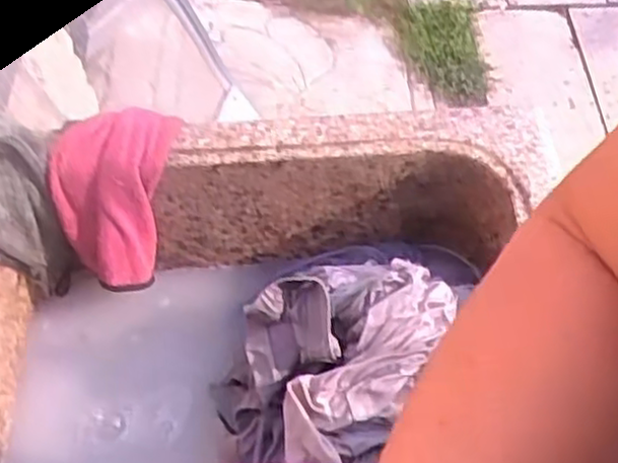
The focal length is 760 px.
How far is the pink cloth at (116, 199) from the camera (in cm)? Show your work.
Edge pixels: (115, 111), (115, 291)
True span ~ 15.8 cm
Span in pixels = 291 - 111 = 180 px
Depth = focal length * true span / span in pixels = 760 * 15.8 / 180 = 66.7 cm
